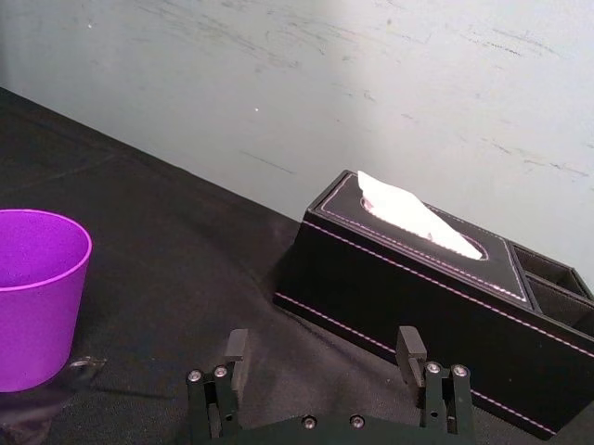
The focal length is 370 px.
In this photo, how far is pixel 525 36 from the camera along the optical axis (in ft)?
1.666

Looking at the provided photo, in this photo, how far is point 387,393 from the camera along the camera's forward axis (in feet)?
0.877

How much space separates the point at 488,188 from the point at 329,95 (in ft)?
1.008

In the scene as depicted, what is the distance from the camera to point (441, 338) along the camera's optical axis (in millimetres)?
272

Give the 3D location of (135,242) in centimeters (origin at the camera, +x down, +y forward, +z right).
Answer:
(1.2, 32.5, -14.7)

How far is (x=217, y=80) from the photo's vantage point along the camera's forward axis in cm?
68.5

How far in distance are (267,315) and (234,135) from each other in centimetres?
49.9

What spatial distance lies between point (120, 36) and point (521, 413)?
2.832 ft

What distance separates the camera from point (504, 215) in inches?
23.75

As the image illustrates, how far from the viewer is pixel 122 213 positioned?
353mm

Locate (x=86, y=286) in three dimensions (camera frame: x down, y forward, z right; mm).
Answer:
(42, 266, -157)

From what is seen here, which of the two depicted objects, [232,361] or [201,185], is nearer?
[232,361]

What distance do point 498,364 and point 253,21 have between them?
623 mm

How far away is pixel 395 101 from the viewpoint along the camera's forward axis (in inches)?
23.43

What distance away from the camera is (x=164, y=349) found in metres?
0.241

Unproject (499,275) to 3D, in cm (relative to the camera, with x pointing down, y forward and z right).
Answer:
(3.6, 27.5, 15.1)

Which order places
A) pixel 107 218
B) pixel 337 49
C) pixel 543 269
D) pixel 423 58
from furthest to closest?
pixel 337 49 → pixel 423 58 → pixel 543 269 → pixel 107 218

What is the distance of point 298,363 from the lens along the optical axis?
0.872ft

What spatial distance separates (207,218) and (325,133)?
0.337 m

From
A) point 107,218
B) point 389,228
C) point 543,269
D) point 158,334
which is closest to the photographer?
point 158,334

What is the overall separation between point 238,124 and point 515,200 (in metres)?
0.506

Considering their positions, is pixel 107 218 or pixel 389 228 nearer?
pixel 389 228

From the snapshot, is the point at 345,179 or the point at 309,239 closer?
the point at 309,239
